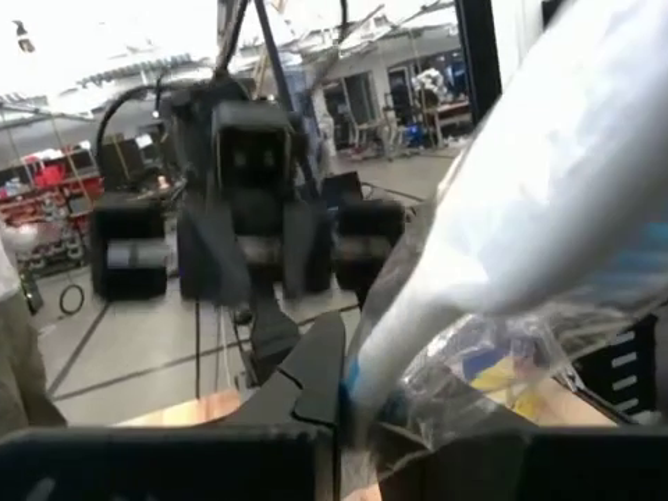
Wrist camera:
Quick one: depth of the spot at pixel [628, 375]? Answer: 842mm
Can you tell how far the spot at pixel [45, 138] is from the camera? Answer: 4217mm
Between the spot at pixel [628, 375] and the spot at pixel [398, 479], what's the distance? Answer: 951mm
ok so the spot at pixel [398, 479] and the spot at pixel [628, 447], which one is further away from the camera in this shot Answer: the spot at pixel [398, 479]
